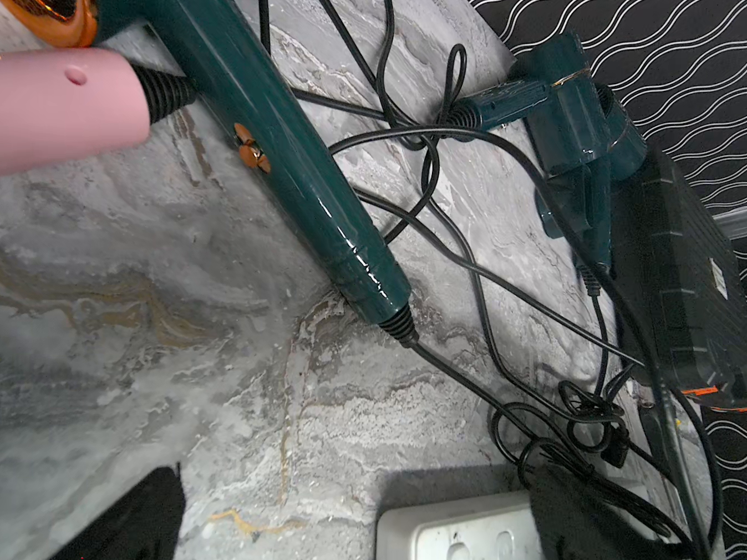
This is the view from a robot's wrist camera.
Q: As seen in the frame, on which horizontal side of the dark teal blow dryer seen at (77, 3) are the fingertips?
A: right
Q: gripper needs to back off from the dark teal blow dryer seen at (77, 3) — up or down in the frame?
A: down
